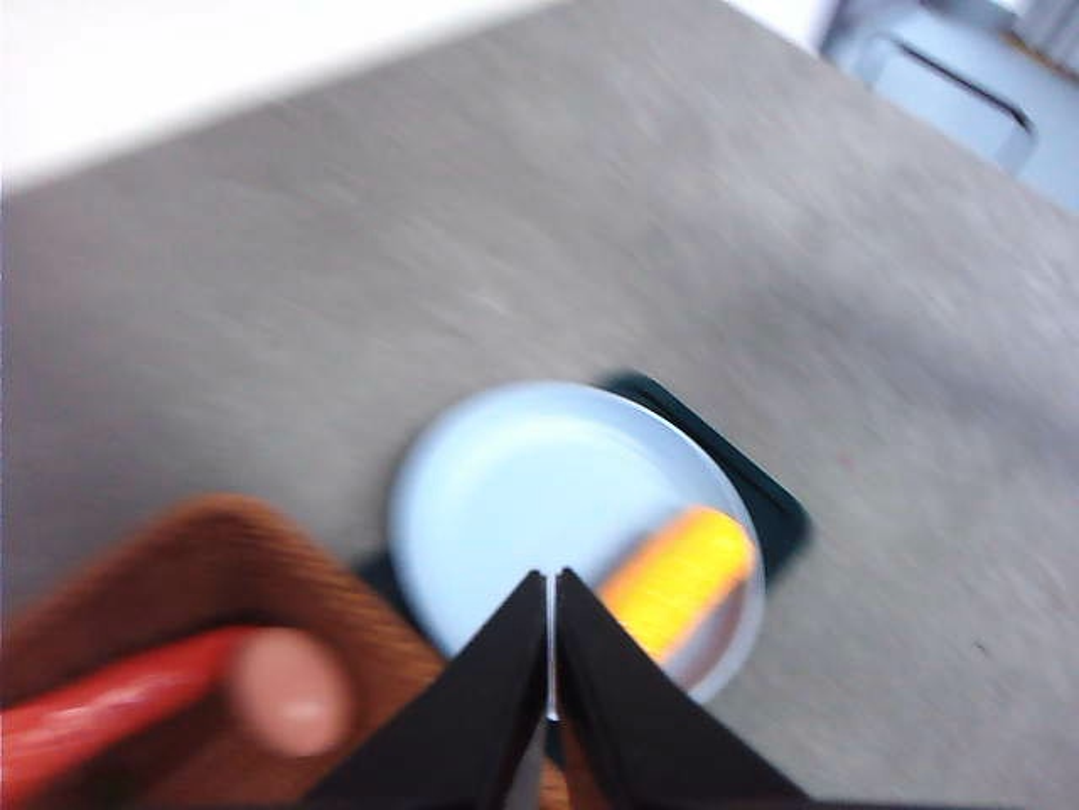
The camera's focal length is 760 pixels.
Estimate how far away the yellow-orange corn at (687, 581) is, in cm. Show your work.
True size ≈ 4.8 cm
Endpoints: (646, 540), (712, 606)
Size in the image = √((712 − 646)² + (606 − 540)²) = 93 px
Depth = focal length × true size / size in the image = 760 × 4.8 / 93 = 39.2 cm
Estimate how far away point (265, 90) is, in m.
0.651
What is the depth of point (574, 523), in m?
0.454
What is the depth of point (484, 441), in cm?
46.9
